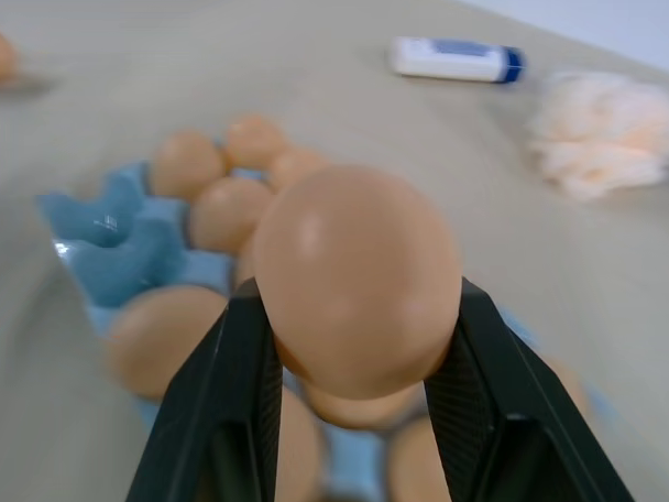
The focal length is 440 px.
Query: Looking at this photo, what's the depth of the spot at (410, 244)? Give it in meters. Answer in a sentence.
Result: The distance between the lens and the spot at (410, 244) is 0.070 metres.
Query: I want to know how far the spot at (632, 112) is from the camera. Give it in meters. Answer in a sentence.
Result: Seen from the camera, the spot at (632, 112) lies at a depth of 0.310 metres.
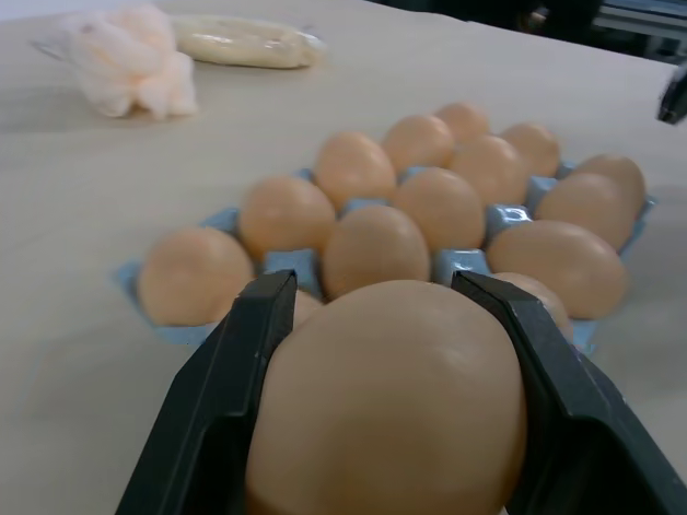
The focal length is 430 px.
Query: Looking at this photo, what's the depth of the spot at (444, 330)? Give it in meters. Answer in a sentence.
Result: The distance between the lens and the spot at (444, 330) is 0.067 metres.
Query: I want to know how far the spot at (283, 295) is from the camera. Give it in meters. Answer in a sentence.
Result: Seen from the camera, the spot at (283, 295) lies at a depth of 0.086 metres.
